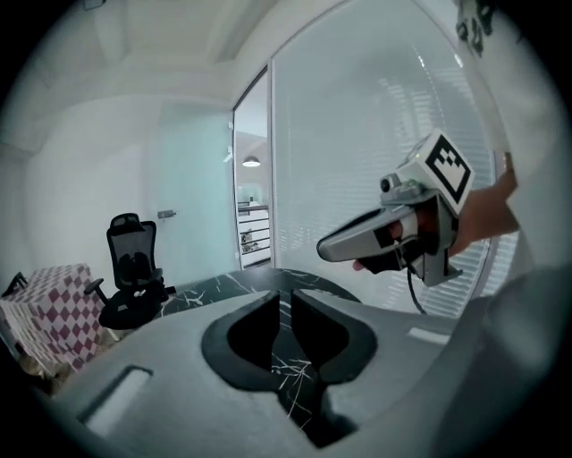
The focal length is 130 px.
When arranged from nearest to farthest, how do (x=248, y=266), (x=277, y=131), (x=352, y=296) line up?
(x=352, y=296) < (x=277, y=131) < (x=248, y=266)

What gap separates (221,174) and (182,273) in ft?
4.382

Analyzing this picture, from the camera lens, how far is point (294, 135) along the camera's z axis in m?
0.741

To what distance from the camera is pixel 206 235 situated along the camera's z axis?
1560mm

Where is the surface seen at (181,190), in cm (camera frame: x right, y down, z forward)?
(-117.8, -39.6, 131.0)

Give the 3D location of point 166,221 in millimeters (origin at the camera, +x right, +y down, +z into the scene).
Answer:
(-1328, -35, 1240)

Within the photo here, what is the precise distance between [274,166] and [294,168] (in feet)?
0.669

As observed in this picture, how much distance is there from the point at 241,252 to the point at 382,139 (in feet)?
6.323

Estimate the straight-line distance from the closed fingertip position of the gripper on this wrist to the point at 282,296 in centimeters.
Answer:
47.5

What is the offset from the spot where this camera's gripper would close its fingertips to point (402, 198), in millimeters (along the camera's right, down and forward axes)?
(123, -83, 10)

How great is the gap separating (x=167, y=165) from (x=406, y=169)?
188.8 cm

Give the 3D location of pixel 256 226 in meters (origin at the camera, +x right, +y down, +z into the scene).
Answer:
(-0.481, 0.039, 2.329)

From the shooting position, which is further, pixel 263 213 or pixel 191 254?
pixel 263 213

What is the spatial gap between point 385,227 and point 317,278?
596 mm

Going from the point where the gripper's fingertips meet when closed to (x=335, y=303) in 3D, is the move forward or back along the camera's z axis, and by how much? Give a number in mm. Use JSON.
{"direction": "back", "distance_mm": 34}

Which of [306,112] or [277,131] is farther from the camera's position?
[277,131]

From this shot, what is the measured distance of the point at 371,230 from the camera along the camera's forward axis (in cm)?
11.4

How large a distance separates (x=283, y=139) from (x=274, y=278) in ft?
2.829

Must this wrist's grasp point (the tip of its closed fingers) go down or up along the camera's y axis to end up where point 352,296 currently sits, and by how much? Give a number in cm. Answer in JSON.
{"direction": "down", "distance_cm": 24.5}

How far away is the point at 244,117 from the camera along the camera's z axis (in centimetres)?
163.0

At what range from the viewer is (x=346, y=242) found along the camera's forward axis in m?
0.128

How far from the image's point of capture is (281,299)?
50.4cm

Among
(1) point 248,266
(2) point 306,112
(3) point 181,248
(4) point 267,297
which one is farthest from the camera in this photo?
(1) point 248,266

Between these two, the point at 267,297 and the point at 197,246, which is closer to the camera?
the point at 267,297

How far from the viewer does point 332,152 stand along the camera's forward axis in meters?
0.584

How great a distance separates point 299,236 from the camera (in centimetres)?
83.2

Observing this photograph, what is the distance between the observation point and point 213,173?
151.4cm
